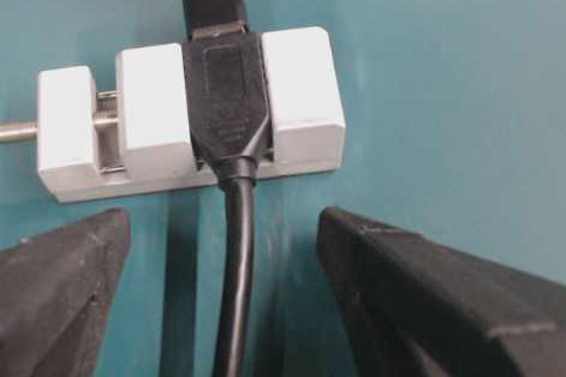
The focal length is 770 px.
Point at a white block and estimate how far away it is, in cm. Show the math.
Position in the image: (148, 78)
Edges: (144, 48), (160, 178)
Size in pixels = sqrt((160 - 144)^2 + (178 - 48)^2) = 131 px
Real size ≈ 2.7 cm
Distance = focal length * real size / size in pixels = 770 * 2.7 / 131 = 15.9 cm
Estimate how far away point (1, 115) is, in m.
0.188
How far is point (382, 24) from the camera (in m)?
0.187
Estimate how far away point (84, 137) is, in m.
0.157
